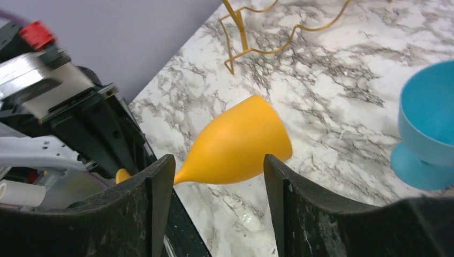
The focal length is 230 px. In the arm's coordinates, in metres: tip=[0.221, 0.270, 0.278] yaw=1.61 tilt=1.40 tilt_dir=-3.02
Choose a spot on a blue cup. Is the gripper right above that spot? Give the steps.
Blue cup: at (423, 153)
Spot straight below the gripper: (305, 216)
Error right in the picture ≈ 0.138 m
Error up in the picture ≈ 0.028 m
Picture right, in the arm's axes = (cos(yaw), sin(yaw)) = (cos(1.61), sin(1.61)) = (-0.039, 0.999)
Picture up, in the arm's axes = (-sin(yaw), cos(yaw)) = (-0.999, -0.039)
Move = error right × picture right + error up × picture up = 0.138 × (-0.039, 0.999) + 0.028 × (-0.999, -0.039) = (-0.033, 0.137) m
New position = tip + move = (0.221, 0.270) + (-0.033, 0.137) = (0.188, 0.407) m
Length of the move = √((-0.033)² + 0.137²) = 0.141 m
Lined up (within 0.02 m)? 0.141 ≥ 0.02, so no
